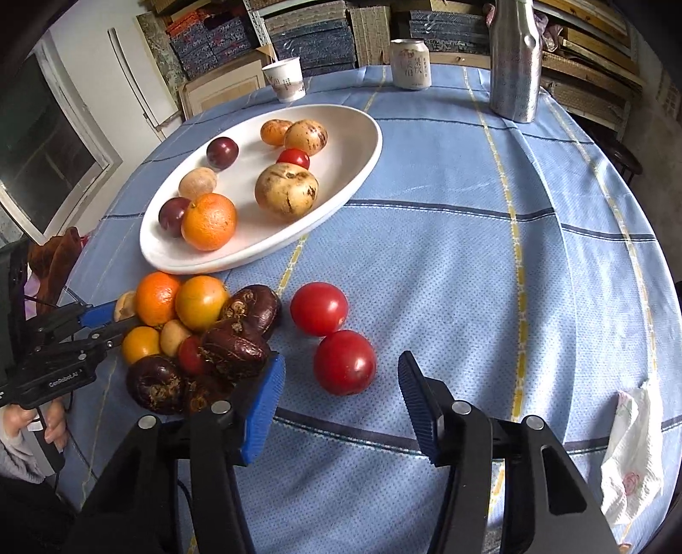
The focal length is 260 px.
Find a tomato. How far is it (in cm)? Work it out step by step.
Pixel: (318, 306)
Edges: (296, 291), (340, 325)
Span in the image = sqrt((340 - 296)**2 + (325 - 291)**2) = 56 px
Actual span ~ 3.1 cm
Distance = focal length * actual span / span in the image = 260 * 3.1 / 56 = 14.4 cm
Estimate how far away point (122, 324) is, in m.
0.157
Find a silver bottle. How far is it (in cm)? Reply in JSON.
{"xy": [512, 102], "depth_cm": 22.4}
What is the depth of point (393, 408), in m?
0.124
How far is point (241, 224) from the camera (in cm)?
20.8
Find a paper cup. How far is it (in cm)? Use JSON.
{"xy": [285, 76], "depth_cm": 34.3}
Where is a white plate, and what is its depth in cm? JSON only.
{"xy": [349, 156], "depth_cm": 22.3}
